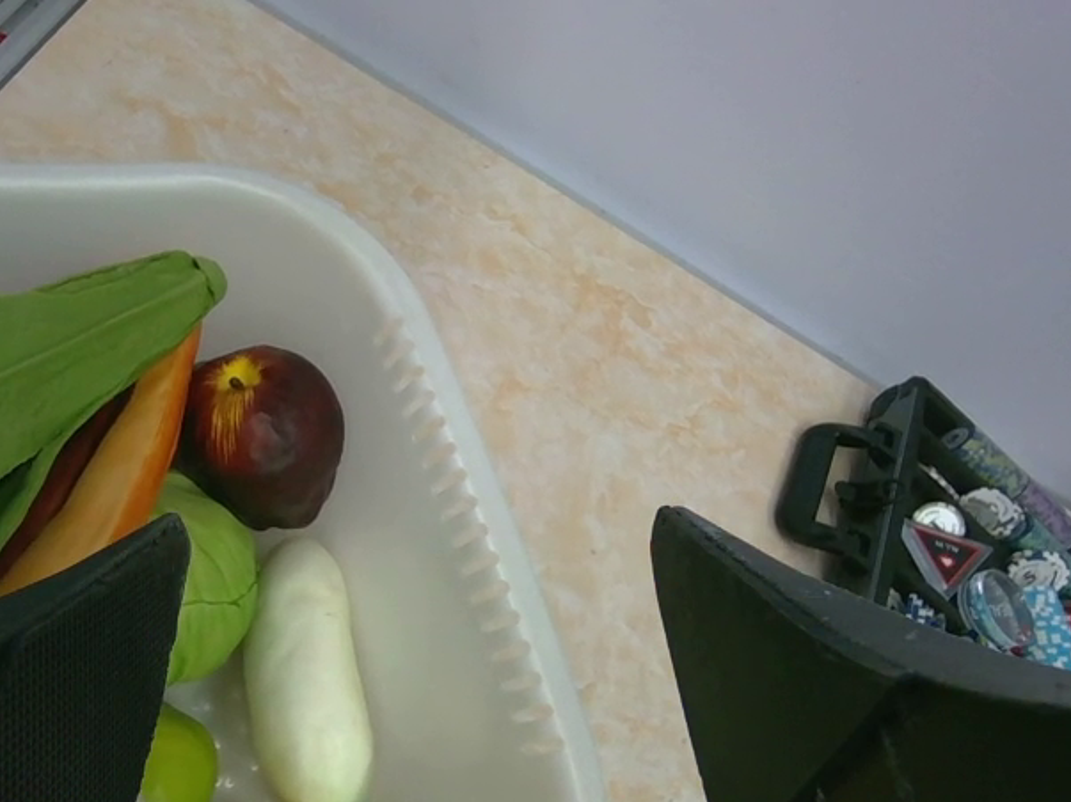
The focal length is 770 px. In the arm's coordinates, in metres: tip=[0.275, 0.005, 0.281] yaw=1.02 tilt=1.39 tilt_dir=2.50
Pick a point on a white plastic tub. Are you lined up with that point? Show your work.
White plastic tub: pixel (15, 178)
Going straight down, the gripper lands at: (179, 710)
Gap right in the image: about -0.110 m
Gap up in the image: about 0.161 m
Image right, in the arm's axes = (cos(yaw), sin(yaw)) = (cos(1.02), sin(1.02)) = (0.523, 0.852)
Image up, in the arm's axes = (-sin(yaw), cos(yaw)) = (-0.852, 0.523)
Move = gap right * image right + gap up * image up = -0.110 * (0.523, 0.852) + 0.161 * (-0.852, 0.523) = (-0.195, -0.010) m
Target = tip + move = (0.275, 0.005) + (-0.195, -0.010) = (0.080, -0.005) m
Length of the move = sqrt((-0.195)^2 + (-0.010)^2) = 0.195 m
Lined up (within 0.02 m)? 0.195 >= 0.02, so no
